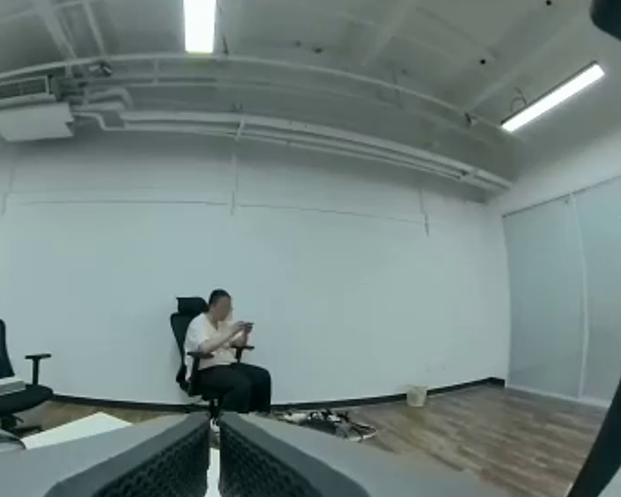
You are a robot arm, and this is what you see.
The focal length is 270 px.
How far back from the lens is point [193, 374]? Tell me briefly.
Point [193, 374] is at a depth of 181.8 centimetres.

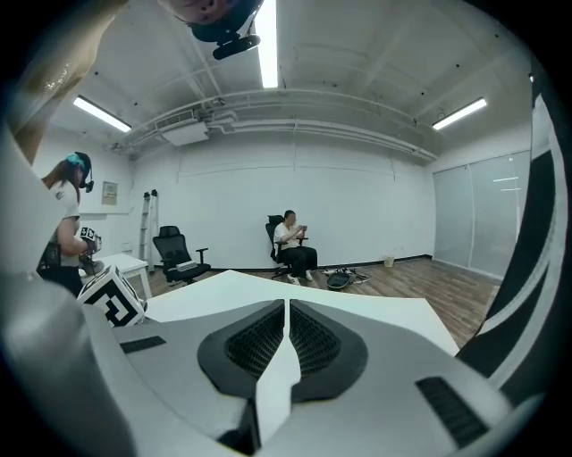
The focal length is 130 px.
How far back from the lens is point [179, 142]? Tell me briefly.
Point [179, 142] is at a depth of 199.3 centimetres.

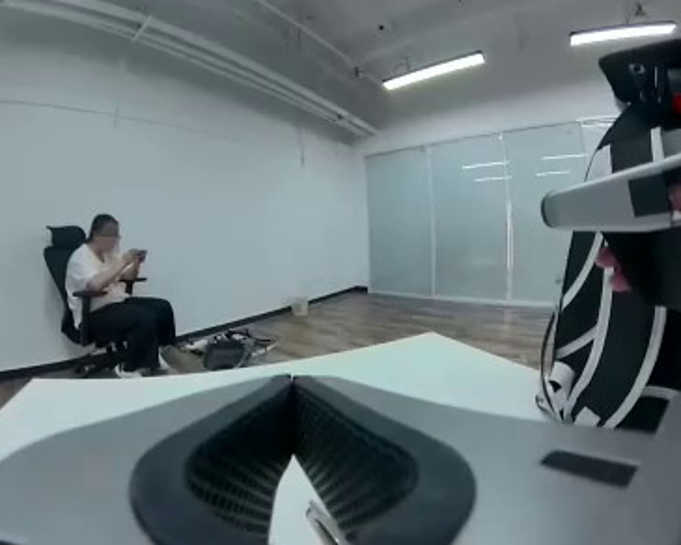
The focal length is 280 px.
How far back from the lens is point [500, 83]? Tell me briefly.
Point [500, 83] is at a depth of 345.1 centimetres.

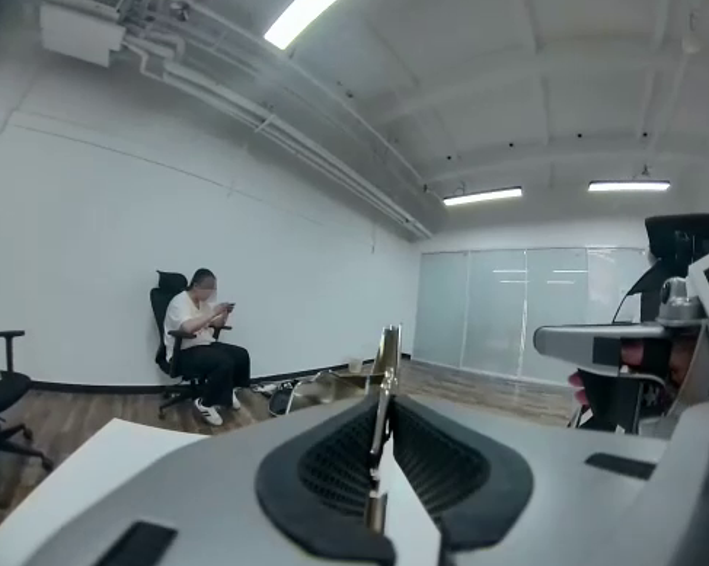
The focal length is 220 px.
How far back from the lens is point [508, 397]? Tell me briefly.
Point [508, 397] is at a depth of 240.0 centimetres.

